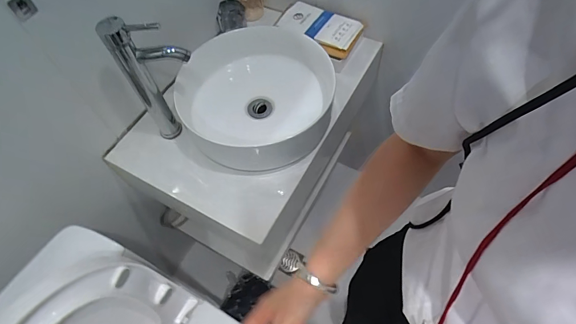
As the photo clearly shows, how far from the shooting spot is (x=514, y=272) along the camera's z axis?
22.9 centimetres

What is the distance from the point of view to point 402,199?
435mm

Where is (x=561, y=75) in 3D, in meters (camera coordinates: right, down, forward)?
(0.154, -0.049, 0.197)

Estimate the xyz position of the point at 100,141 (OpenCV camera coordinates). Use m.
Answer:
(-0.437, -0.049, 0.814)

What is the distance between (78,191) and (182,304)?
0.38 meters

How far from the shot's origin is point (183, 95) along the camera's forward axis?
777mm

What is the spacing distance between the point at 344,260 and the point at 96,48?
2.075ft

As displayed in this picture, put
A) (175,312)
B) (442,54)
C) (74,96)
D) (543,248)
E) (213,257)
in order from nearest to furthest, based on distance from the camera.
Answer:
(543,248), (442,54), (74,96), (175,312), (213,257)

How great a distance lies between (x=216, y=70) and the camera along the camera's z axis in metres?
0.85

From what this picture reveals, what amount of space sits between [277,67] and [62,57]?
456 millimetres

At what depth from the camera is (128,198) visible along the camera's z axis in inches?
38.04

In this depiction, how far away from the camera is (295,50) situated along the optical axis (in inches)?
34.40

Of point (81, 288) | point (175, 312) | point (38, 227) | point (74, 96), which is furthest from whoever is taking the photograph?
point (175, 312)

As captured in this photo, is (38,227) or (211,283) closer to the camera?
(38,227)

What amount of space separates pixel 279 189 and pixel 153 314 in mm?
418

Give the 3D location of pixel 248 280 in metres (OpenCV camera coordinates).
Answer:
(-0.125, 0.376, 1.102)

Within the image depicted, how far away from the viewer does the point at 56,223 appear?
824 mm

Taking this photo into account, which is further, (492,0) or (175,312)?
(175,312)

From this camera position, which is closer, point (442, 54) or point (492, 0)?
point (492, 0)

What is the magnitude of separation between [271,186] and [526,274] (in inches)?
22.80

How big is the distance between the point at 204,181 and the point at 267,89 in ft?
0.90

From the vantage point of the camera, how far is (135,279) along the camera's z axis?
0.69 m

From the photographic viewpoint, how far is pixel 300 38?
87.0 cm
